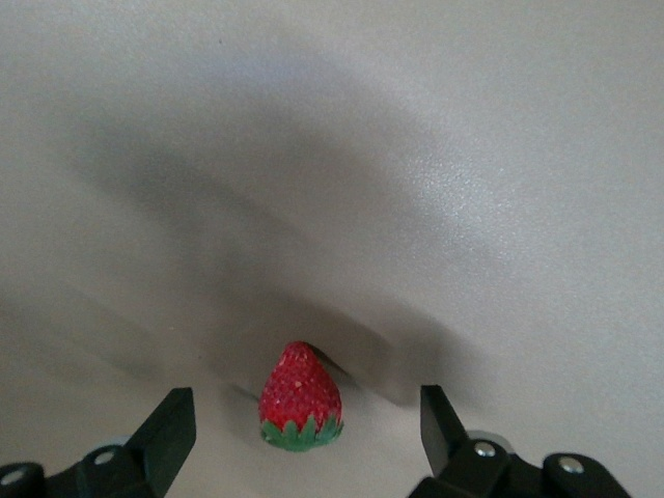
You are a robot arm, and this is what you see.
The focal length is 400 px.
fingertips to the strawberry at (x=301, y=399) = 3 centimeters
